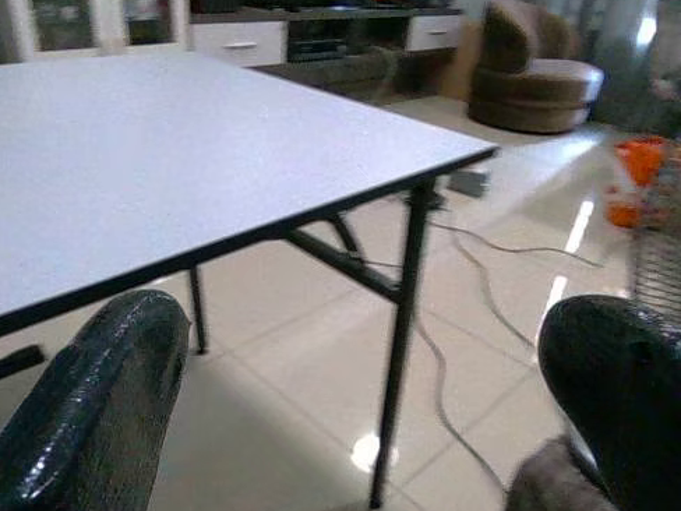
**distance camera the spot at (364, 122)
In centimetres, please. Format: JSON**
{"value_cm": 81.1}

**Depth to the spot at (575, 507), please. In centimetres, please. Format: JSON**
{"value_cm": 56.1}

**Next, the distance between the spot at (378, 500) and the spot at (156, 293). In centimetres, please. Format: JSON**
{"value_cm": 98.6}

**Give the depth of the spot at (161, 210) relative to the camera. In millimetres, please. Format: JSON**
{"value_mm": 498}

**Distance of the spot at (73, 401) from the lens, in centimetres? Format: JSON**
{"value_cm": 6.4}

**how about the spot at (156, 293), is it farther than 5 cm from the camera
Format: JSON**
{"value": true}

